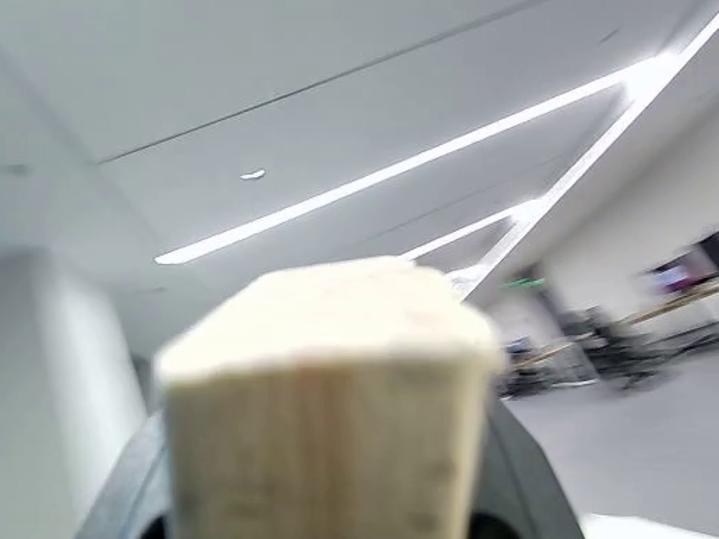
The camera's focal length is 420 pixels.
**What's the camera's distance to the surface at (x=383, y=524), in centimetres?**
5.2 centimetres

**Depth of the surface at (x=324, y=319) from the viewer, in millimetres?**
60 millimetres

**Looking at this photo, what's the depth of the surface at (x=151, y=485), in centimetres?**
6.0 centimetres

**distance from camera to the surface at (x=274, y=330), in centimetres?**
5.8 centimetres

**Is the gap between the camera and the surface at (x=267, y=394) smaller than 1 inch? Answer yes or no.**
no

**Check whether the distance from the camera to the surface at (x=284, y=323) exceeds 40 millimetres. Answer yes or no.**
yes

